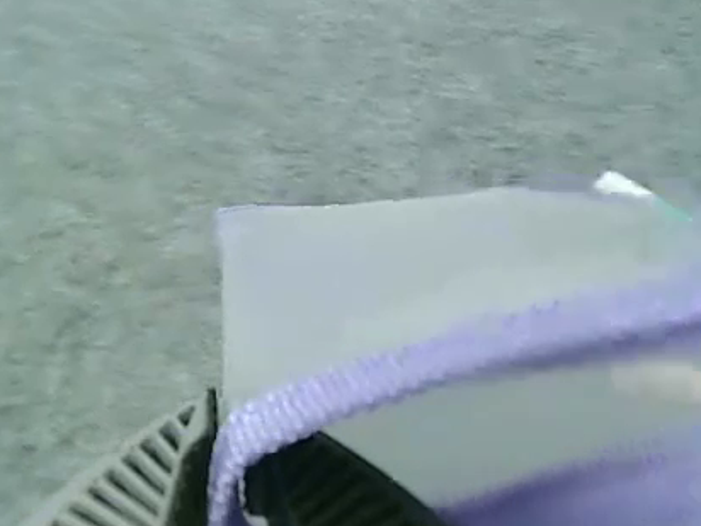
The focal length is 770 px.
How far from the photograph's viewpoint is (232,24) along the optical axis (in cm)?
38.7

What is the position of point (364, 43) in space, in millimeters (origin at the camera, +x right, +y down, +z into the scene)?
(7, -110, 392)

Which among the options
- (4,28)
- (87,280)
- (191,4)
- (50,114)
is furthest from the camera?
(191,4)

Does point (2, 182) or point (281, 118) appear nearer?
point (2, 182)

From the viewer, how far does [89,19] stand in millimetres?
374

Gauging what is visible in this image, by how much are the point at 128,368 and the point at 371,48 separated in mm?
212

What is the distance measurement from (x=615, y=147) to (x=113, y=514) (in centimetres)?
32.6

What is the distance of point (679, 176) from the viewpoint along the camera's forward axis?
36.3 cm

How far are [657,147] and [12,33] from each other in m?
0.309

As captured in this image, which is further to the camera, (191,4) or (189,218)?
(191,4)

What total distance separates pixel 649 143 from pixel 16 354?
0.292 meters

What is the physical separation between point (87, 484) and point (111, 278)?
197mm

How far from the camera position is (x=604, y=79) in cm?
40.0

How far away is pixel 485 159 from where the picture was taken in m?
0.353

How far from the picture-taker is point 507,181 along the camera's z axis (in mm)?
346

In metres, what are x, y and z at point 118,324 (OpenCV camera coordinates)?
(-0.085, 0.022, 0.273)

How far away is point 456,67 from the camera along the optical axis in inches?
15.37

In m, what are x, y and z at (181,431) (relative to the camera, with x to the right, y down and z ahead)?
(-0.025, 0.025, 0.112)

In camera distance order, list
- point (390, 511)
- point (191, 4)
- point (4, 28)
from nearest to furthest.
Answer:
point (390, 511), point (4, 28), point (191, 4)

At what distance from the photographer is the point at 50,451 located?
0.789 ft

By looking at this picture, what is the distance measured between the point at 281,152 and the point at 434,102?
0.269ft

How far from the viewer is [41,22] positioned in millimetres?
369

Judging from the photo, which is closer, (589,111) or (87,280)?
(87,280)
